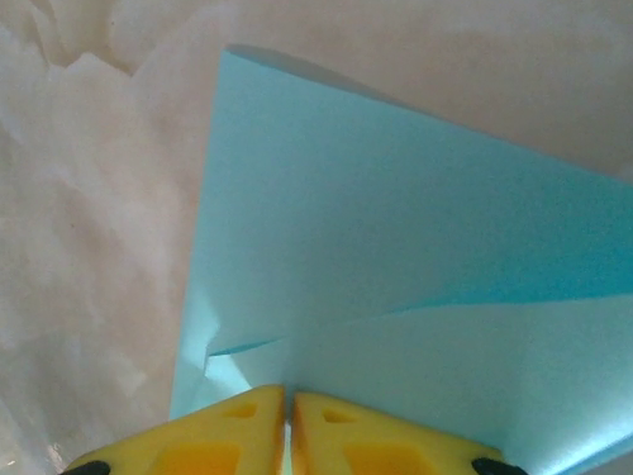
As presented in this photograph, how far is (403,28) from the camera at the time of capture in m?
0.064

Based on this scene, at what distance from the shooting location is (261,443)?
0.069 meters

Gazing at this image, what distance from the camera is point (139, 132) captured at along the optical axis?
0.333 feet

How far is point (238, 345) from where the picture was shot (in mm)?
97

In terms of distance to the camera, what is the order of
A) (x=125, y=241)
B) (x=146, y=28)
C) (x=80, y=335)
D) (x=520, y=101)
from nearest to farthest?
(x=520, y=101) → (x=146, y=28) → (x=125, y=241) → (x=80, y=335)

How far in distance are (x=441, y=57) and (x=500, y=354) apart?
3.9 centimetres

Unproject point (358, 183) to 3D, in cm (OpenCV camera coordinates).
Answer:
(0.6, -0.8, 7.3)

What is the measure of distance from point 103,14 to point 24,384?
141mm

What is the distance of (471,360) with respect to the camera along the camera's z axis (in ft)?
0.227

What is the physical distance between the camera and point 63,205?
0.129 metres

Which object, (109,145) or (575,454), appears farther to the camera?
(109,145)

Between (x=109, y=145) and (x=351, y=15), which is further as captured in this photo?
(x=109, y=145)

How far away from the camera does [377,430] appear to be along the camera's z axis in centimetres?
7.4

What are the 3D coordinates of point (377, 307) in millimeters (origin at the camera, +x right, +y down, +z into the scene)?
(9, 10, 76)

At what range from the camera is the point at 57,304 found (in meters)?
0.145

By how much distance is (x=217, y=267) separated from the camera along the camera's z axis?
9.7cm

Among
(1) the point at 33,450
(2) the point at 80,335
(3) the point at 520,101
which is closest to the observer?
(3) the point at 520,101

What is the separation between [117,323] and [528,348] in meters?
0.100

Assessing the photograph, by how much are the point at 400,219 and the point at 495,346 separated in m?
0.021

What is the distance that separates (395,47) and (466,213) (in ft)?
0.077

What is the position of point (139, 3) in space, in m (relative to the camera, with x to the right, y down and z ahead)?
(-0.034, -0.045, 0.092)

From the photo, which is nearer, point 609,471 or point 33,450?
point 609,471

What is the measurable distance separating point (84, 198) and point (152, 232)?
2.8 cm
